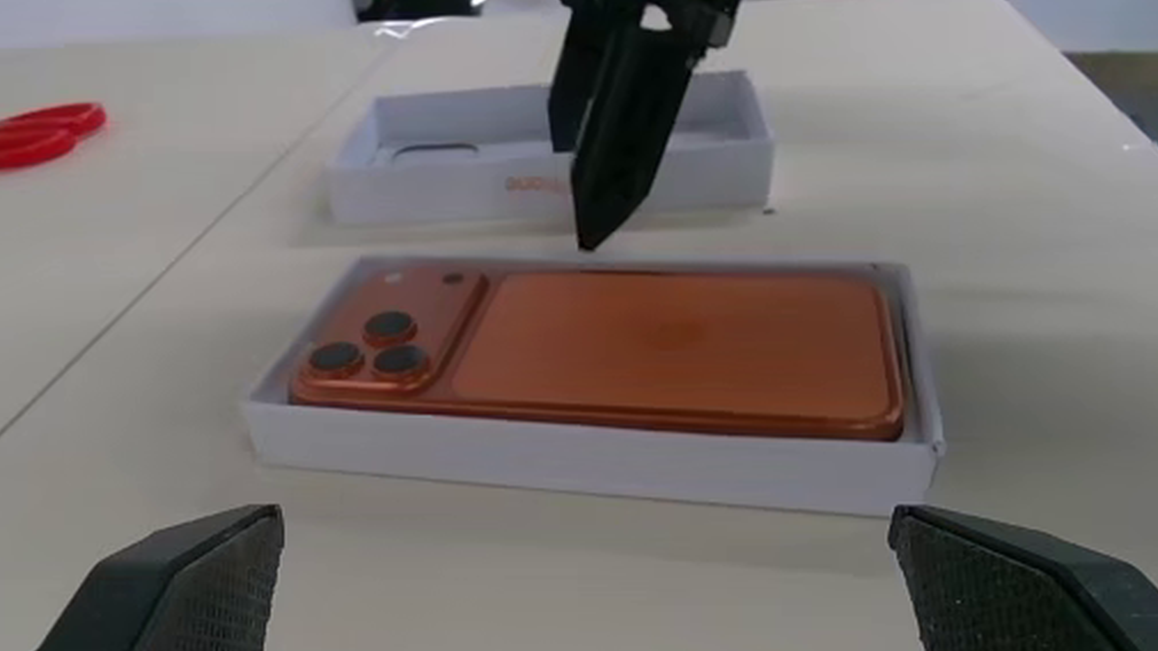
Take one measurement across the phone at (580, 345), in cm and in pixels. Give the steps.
True size ≈ 15.9 cm
Opposite edges: (314, 336), (896, 357)
Size in the image = √((896 − 314)² + (357 − 336)²) = 582 px
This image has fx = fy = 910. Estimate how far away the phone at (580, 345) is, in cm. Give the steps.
Depth = focal length × true size ÷ size in the image = 910 × 15.9 ÷ 582 = 24.9 cm
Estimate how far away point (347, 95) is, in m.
0.55
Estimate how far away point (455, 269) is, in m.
0.28
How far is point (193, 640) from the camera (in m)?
0.08
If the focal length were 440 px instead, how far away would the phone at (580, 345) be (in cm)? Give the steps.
Depth = focal length × true size ÷ size in the image = 440 × 15.9 ÷ 582 = 12.0 cm
